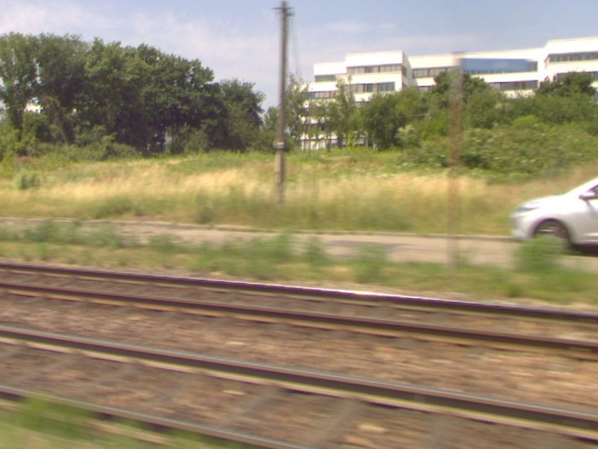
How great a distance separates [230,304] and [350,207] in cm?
1003

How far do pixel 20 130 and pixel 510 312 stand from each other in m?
64.8

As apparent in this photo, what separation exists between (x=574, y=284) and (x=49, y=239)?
28.0ft

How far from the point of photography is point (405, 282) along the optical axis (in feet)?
34.3

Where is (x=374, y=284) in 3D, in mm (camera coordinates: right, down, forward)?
(957, 748, 10523)

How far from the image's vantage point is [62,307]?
8.69 meters

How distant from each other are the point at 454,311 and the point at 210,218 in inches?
436

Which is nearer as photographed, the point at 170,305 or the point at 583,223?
the point at 170,305

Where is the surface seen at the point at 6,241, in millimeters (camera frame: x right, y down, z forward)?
(-5526, 342, 13653)

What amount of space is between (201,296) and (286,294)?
1.13m

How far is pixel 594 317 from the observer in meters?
8.62

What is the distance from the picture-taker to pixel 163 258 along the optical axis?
11733 mm

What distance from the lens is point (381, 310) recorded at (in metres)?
9.28

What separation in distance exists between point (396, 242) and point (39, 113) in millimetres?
61338

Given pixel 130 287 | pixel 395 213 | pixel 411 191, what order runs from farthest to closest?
1. pixel 411 191
2. pixel 395 213
3. pixel 130 287

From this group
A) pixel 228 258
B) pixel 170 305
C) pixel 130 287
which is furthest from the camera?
pixel 228 258

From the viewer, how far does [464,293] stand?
10.1 m

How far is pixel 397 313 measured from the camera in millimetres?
9174

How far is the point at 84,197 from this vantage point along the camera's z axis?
21969mm

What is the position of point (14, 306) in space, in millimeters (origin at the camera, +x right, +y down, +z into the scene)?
(-3323, 951, 8515)

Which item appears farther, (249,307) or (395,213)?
(395,213)

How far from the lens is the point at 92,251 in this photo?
12461 mm

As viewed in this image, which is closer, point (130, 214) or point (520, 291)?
point (520, 291)
